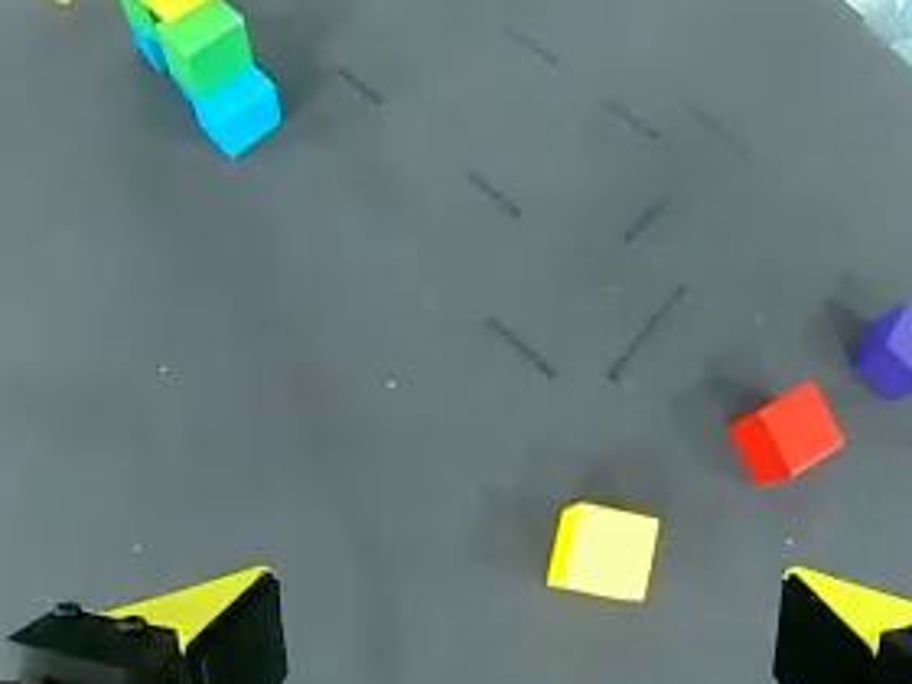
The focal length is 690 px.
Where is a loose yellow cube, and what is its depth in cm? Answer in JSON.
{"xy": [604, 548], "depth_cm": 23.0}
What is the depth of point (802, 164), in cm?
34.5
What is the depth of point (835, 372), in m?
0.308
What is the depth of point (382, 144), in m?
0.300
